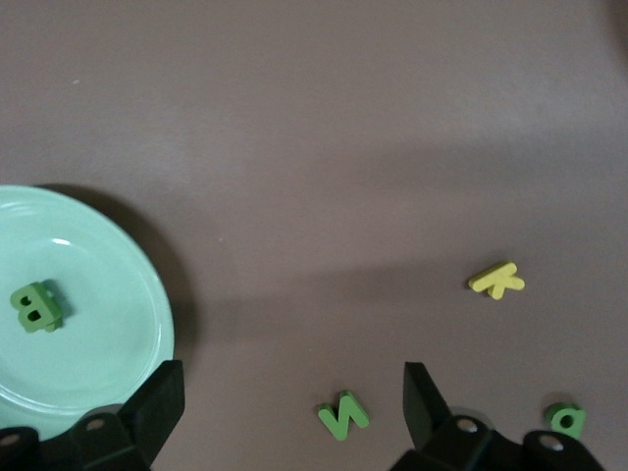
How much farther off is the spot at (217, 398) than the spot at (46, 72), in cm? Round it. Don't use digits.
Five centimetres.

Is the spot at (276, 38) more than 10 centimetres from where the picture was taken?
Yes.

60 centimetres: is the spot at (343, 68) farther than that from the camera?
No.

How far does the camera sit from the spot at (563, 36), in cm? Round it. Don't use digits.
Twenty-four centimetres.

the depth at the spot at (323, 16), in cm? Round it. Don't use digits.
Twenty-four centimetres.

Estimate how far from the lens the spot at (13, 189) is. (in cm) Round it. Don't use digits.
Twenty-four centimetres.

